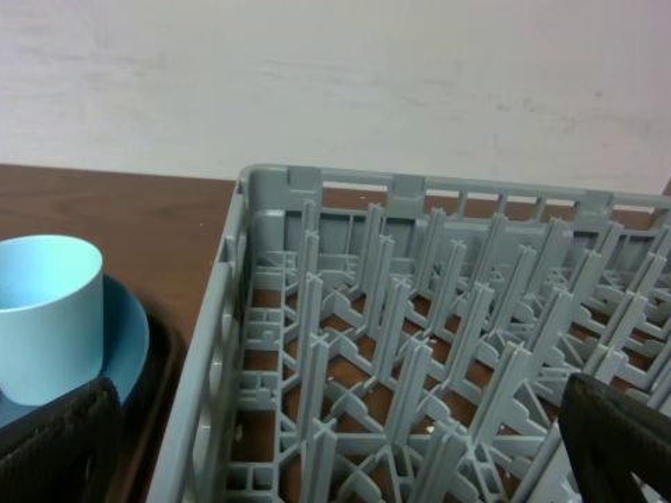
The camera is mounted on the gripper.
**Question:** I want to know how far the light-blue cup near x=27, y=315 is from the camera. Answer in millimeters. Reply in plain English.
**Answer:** The camera is separated from the light-blue cup near x=27, y=315 by 223 mm.

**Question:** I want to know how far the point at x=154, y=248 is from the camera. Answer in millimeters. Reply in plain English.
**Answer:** The camera is separated from the point at x=154, y=248 by 444 mm.

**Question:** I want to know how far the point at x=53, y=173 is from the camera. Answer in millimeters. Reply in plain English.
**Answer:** The camera is separated from the point at x=53, y=173 by 560 mm.

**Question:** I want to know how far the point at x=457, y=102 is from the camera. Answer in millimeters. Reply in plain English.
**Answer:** The camera is separated from the point at x=457, y=102 by 581 mm.

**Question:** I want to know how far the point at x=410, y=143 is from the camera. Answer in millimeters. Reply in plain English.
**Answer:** The camera is separated from the point at x=410, y=143 by 604 mm.

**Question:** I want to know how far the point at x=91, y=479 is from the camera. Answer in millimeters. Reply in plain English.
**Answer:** The camera is separated from the point at x=91, y=479 by 84 mm.

